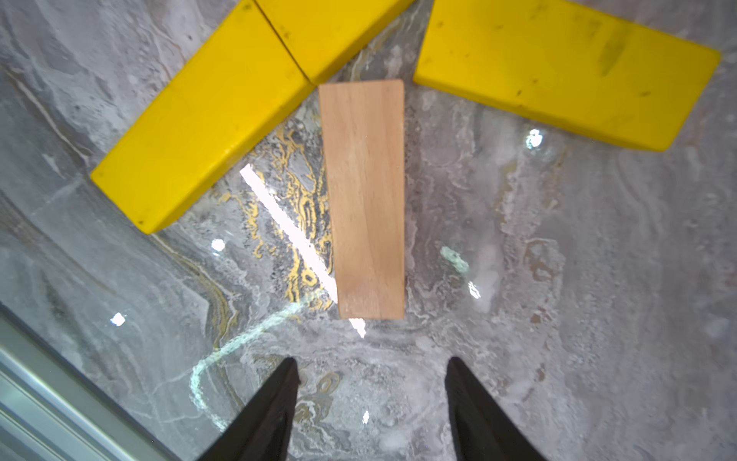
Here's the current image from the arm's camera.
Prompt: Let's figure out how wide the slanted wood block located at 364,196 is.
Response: 3 cm

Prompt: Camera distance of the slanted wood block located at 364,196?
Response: 10 cm

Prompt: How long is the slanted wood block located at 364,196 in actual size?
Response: 9 cm

